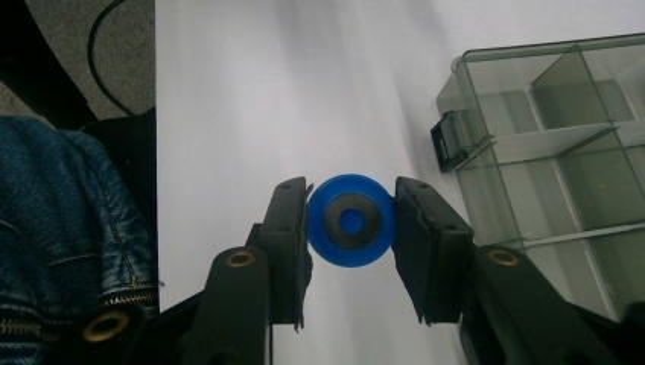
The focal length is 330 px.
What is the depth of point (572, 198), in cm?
18.7
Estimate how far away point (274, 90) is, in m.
0.201
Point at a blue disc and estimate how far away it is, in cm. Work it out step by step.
Position in the image: (350, 210)
Edge pixels: (350, 175), (350, 266)
Span in pixels = 266 - 175 = 91 px
Real span ~ 2.5 cm
Distance = focal length * real span / span in pixels = 330 * 2.5 / 91 = 9.1 cm
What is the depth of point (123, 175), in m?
0.261
